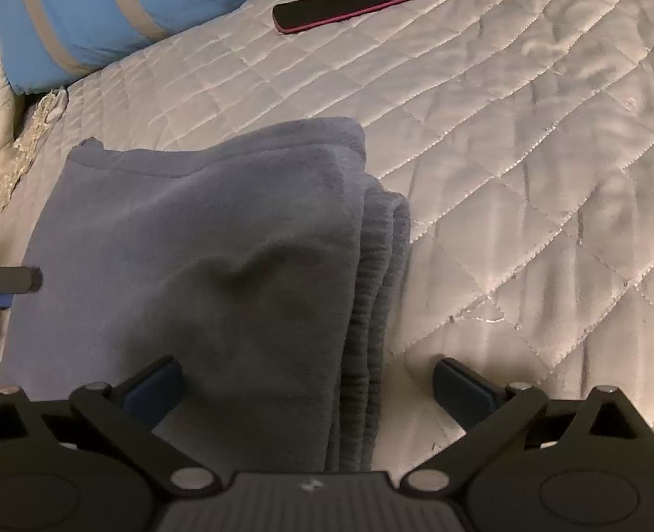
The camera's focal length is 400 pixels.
Q: Estimate the distance from the camera to point (621, 77). Answer in inches.
A: 6.6 inches
Q: Identify the one closer to the camera: point (112, 243) or point (216, 129).
A: point (112, 243)
Q: Which one is deeper in the image, point (314, 333) or point (587, 195)?
A: point (587, 195)
